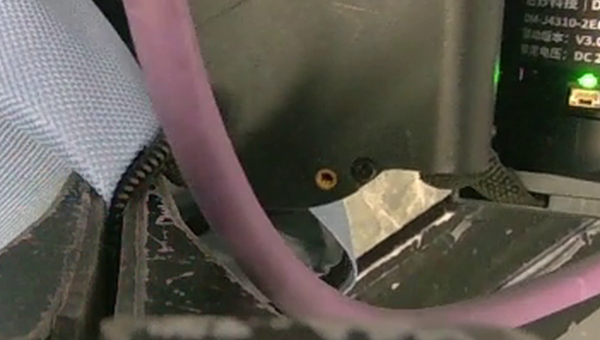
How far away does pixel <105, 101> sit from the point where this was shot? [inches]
~5.0 in

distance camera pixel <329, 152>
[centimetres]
~14.5 cm

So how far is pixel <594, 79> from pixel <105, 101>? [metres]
~0.130 m

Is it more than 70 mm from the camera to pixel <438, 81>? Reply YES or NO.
YES

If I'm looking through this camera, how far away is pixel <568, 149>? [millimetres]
~209 mm

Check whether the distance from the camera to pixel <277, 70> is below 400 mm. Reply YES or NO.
YES

